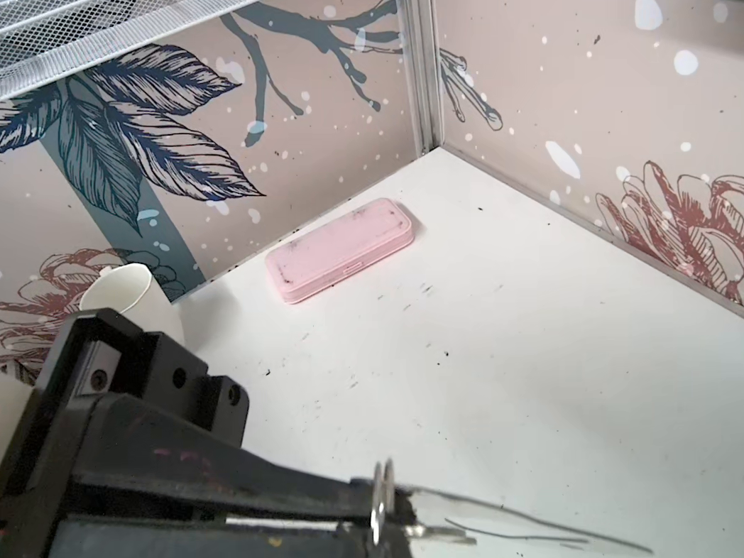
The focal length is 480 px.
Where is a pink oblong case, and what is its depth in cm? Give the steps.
Location: (323, 257)
Edges: (273, 282), (406, 215)
Size in the image = √((406 - 273)² + (282 - 215)²) = 149 px
Actual size ≈ 20.3 cm
Distance from the camera = focal length × actual size / size in the image = 480 × 20.3 / 149 = 65.4 cm
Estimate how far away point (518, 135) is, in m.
0.717
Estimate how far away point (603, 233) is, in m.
0.663
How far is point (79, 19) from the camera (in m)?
0.497
